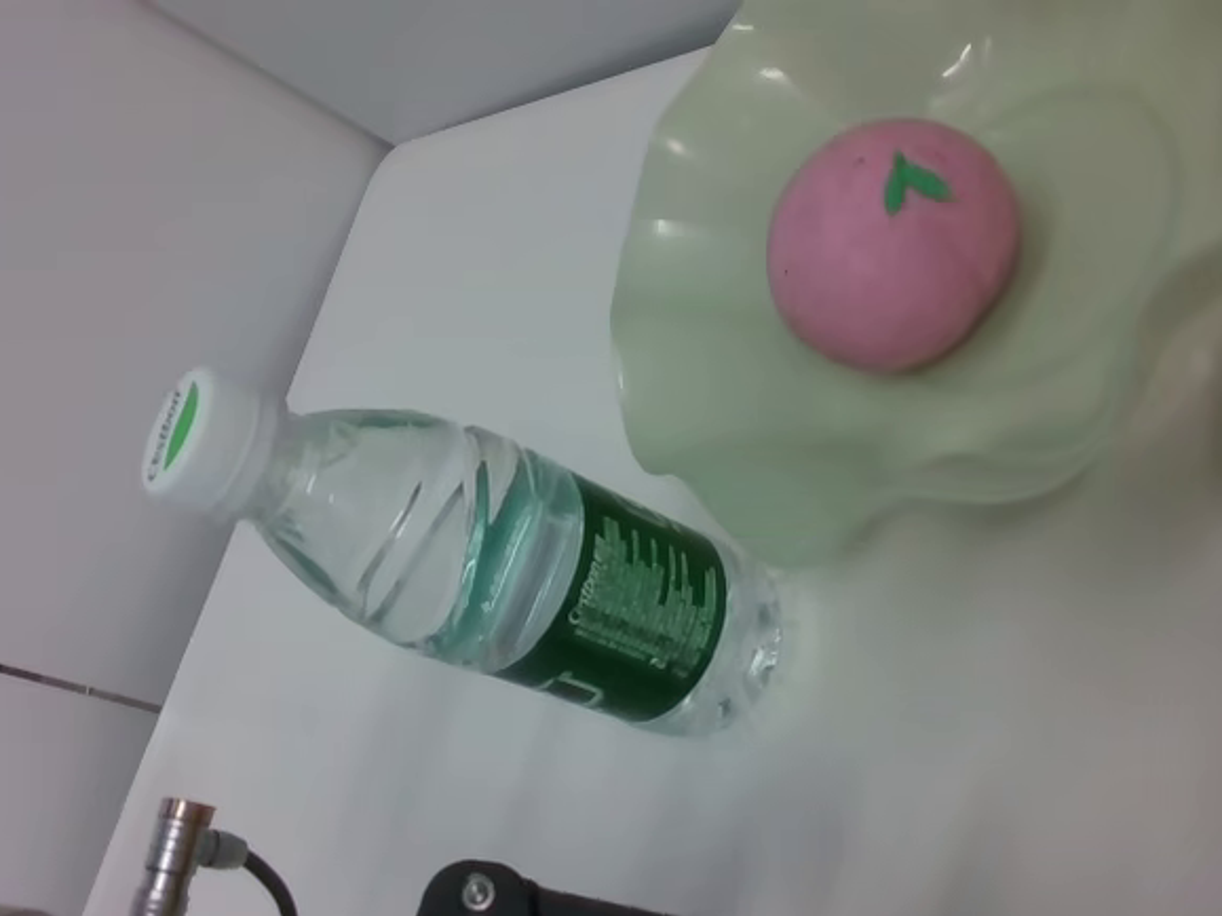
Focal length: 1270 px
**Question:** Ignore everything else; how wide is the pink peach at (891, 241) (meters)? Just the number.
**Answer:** 0.061

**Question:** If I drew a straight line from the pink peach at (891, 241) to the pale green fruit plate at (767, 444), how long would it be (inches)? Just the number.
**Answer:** 2.6

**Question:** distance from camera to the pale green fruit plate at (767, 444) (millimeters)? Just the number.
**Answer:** 358

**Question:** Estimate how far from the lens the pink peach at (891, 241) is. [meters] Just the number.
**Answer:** 0.323

